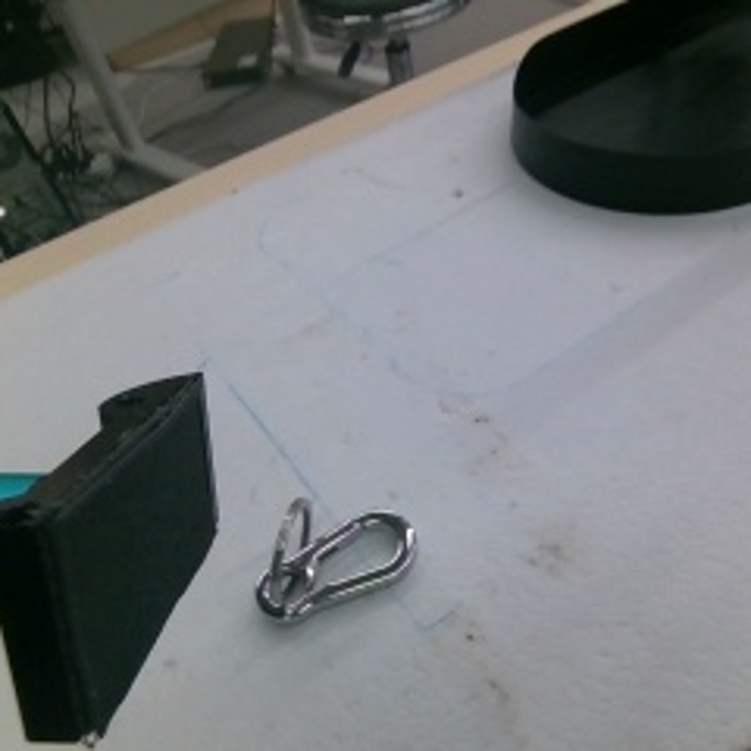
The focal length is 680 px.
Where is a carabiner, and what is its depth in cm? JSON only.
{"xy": [289, 599], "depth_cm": 19.2}
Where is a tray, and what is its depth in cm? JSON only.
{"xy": [689, 101], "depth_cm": 36.6}
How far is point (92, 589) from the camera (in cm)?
6.3
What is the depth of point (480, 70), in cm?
46.1
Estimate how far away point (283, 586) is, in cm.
19.5
